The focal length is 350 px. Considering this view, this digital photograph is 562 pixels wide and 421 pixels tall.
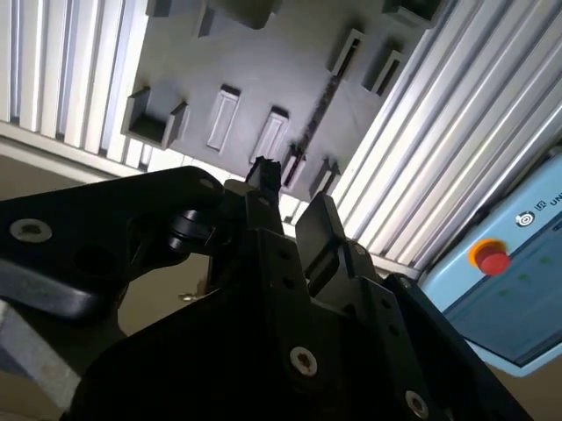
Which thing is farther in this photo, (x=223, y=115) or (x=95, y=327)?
(x=223, y=115)

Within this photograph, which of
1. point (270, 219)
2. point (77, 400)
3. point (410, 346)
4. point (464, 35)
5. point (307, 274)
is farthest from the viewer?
point (464, 35)

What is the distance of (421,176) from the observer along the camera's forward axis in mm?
351

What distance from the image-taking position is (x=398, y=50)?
0.936ft

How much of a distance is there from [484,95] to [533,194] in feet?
0.347

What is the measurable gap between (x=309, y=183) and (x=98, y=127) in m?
0.207

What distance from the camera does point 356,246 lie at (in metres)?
0.123

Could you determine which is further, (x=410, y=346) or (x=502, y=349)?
(x=502, y=349)

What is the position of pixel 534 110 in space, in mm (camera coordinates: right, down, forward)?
(234, -92, 316)

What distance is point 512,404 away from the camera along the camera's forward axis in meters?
0.081

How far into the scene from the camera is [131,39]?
0.287 metres

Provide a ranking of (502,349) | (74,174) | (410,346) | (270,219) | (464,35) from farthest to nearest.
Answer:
(502,349), (74,174), (464,35), (270,219), (410,346)

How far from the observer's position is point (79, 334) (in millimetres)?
62

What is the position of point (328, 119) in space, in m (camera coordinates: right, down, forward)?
(0.044, -0.082, 0.314)

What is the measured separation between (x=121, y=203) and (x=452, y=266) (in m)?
0.367

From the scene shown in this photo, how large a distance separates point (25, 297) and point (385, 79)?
28.4 cm

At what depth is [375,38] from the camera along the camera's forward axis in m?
0.281

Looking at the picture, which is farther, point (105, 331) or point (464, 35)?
point (464, 35)

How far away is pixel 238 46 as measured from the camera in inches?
11.17

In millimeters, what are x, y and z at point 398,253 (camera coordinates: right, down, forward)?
(137, 51, 401)

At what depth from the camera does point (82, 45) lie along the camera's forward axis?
289 millimetres

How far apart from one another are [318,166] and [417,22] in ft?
0.469
